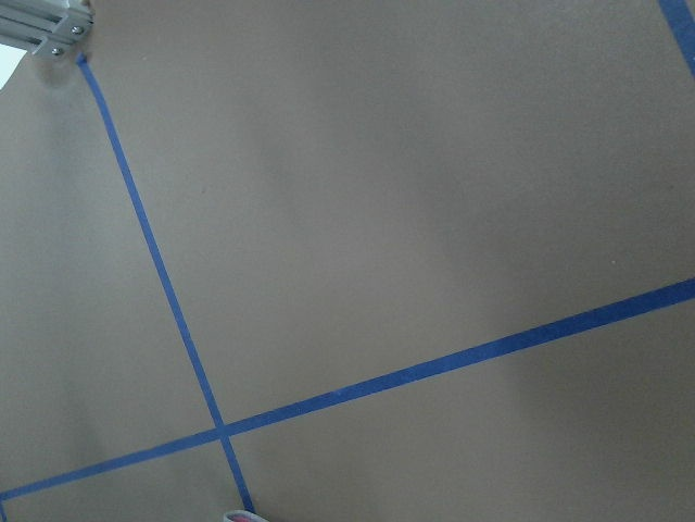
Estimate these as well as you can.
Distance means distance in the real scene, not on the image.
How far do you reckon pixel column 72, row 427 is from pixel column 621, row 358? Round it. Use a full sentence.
The distance separating pixel column 72, row 427 and pixel column 621, row 358 is roughly 20 in.

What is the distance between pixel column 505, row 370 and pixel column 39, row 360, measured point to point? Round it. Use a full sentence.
Pixel column 505, row 370 and pixel column 39, row 360 are 19 in apart.

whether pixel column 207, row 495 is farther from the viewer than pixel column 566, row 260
Yes.

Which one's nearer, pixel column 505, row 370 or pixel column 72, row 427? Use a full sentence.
Between pixel column 72, row 427 and pixel column 505, row 370, the nearer to the camera turns out to be pixel column 505, row 370.

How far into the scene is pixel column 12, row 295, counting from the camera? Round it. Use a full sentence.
Along the camera's viewing axis, pixel column 12, row 295 is 22 in out.

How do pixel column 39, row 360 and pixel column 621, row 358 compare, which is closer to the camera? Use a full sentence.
In the comparison between pixel column 39, row 360 and pixel column 621, row 358, the closer to the camera is pixel column 621, row 358.

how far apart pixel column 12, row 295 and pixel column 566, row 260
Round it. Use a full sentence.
The distance separating pixel column 12, row 295 and pixel column 566, row 260 is roughly 22 in.

